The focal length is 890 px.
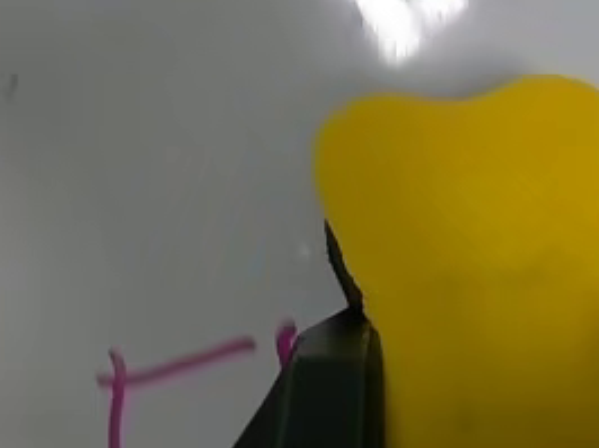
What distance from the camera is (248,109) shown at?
11.2cm

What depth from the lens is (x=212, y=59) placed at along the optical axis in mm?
113

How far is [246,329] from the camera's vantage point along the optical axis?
0.366 ft

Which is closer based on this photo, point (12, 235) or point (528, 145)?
point (528, 145)

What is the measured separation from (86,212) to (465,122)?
51mm

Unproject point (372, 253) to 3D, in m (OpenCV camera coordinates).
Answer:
(0.007, 0.003, 0.085)

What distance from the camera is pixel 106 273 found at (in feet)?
0.374

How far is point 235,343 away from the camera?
0.112 metres

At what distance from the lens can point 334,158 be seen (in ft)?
0.290

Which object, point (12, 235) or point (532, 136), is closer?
point (532, 136)

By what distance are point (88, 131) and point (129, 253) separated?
0.052ft

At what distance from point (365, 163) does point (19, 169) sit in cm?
5.0

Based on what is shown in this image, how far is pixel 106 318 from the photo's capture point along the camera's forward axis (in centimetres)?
11.4

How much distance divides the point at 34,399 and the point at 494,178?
0.213ft

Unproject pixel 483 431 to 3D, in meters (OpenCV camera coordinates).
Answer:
(0.017, 0.019, 0.079)

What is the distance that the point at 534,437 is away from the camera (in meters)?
0.079

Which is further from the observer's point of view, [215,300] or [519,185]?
[215,300]
